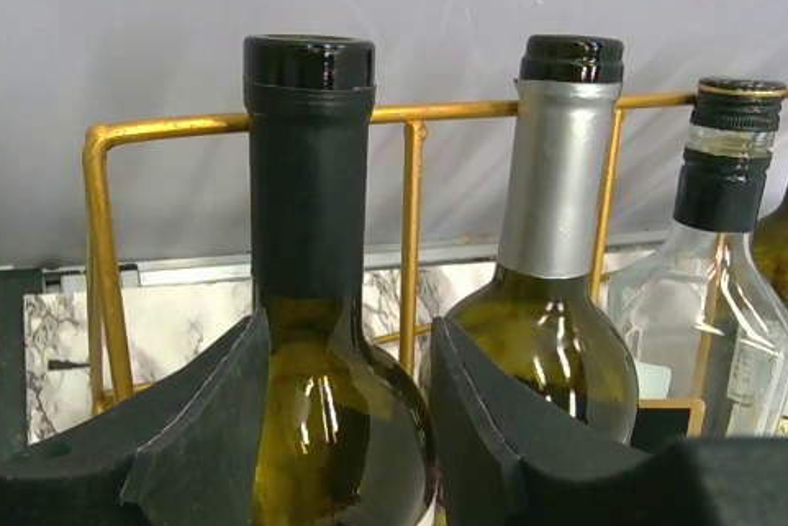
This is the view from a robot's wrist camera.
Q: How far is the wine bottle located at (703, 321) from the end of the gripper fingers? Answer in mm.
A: approx. 154 mm
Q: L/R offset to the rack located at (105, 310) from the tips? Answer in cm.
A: left 5.9 cm
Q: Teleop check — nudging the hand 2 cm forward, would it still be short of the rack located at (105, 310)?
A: no
